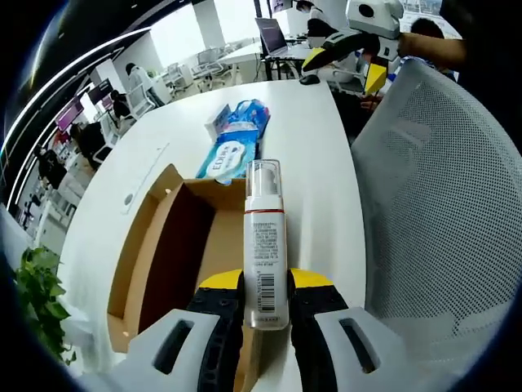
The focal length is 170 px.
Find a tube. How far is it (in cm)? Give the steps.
Pixel: (265, 224)
Opposite edges: (244, 245), (286, 244)
Size in pixels = sqrt((286 - 244)**2 + (245 - 244)**2) = 42 px
Real size ~ 2.6 cm
Depth = focal length * real size / size in pixels = 170 * 2.6 / 42 = 10.5 cm
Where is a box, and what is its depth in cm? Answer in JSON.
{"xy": [183, 240], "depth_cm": 24.6}
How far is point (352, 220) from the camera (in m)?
0.265
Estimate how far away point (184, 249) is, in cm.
24.6
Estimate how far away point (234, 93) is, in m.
0.672
